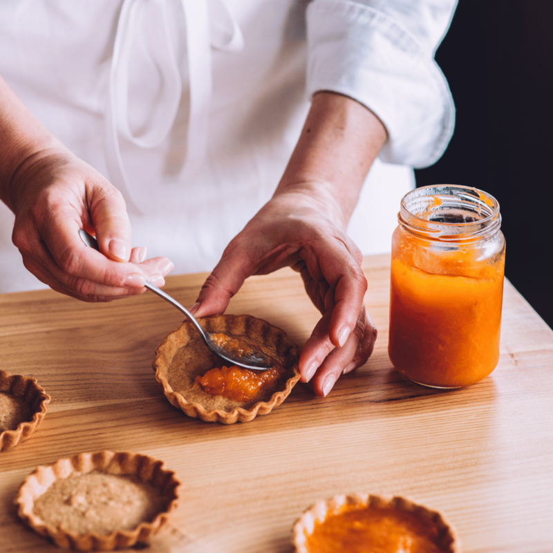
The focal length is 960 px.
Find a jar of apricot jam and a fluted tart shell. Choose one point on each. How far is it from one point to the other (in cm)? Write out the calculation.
Jar of apricot jam: pixel (446, 285), depth ≈ 54.1 cm
Fluted tart shell: pixel (201, 360), depth ≈ 59.0 cm
Difference in the image plane ≈ 14.9 cm
Depth difference = 59.0 − 54.1 = 4.9 cm
Straight-line distance = √(difference in the image plane² + depth difference²) = √(14.9² + 4.9²) = 15.7 cm
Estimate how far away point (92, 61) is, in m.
0.718
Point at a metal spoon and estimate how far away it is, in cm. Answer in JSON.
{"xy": [206, 336], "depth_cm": 58.8}
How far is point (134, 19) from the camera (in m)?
0.705
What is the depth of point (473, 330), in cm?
55.1
